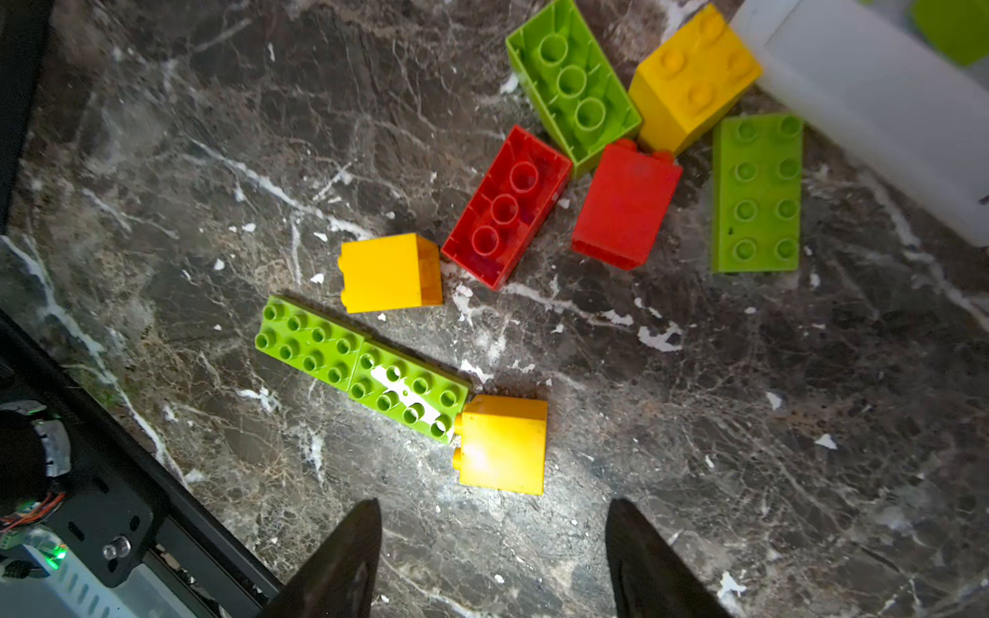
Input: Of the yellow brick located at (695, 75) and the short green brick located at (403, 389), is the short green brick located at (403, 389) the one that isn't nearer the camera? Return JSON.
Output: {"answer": "yes"}
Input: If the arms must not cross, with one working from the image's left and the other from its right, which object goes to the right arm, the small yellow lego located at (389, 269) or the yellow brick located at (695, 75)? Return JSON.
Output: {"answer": "the yellow brick"}
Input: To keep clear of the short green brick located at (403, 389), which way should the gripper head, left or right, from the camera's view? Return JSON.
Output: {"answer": "right"}
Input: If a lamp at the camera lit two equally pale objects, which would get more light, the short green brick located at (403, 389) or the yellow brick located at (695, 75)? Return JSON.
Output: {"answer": "the yellow brick"}
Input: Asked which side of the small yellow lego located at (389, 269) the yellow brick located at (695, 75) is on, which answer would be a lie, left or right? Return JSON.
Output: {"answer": "left"}
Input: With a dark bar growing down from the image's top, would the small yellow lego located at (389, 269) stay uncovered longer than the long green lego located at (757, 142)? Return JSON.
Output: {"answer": "yes"}
